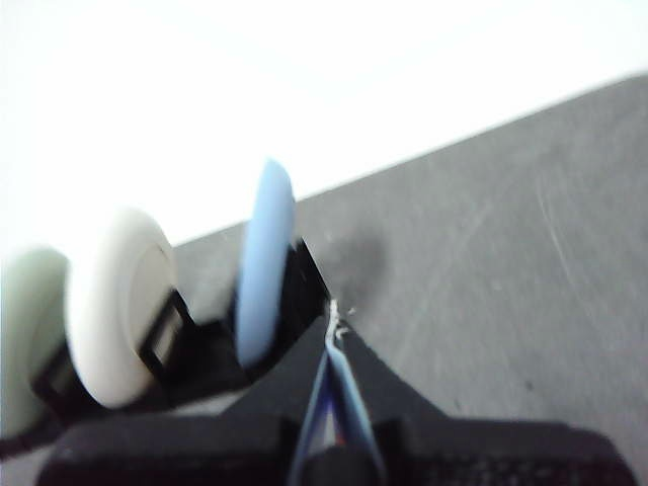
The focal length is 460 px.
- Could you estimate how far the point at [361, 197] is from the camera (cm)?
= 73.3
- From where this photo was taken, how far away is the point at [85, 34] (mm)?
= 693
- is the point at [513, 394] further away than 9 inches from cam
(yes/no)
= yes
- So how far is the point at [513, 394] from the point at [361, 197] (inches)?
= 17.7
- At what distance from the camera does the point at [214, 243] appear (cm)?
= 81.2
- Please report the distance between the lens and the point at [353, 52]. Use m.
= 0.701
